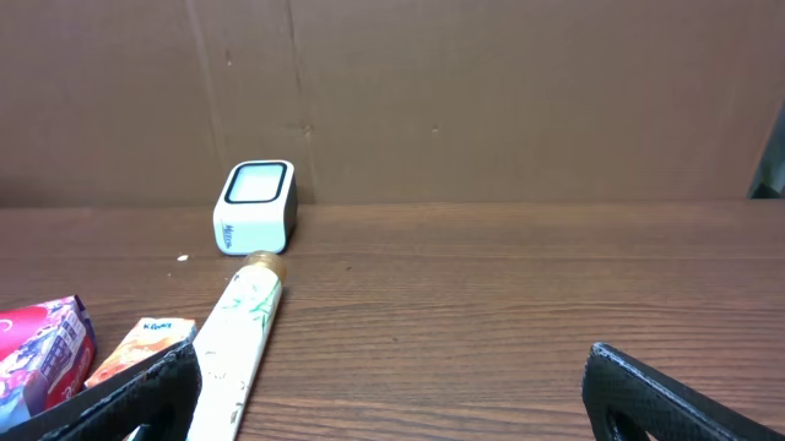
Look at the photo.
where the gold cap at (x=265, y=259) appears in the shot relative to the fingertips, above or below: Above.
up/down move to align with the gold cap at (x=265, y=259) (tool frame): Down: 144 millimeters.
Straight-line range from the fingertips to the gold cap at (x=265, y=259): 354 millimeters.
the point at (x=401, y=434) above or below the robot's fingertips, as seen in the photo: Below.
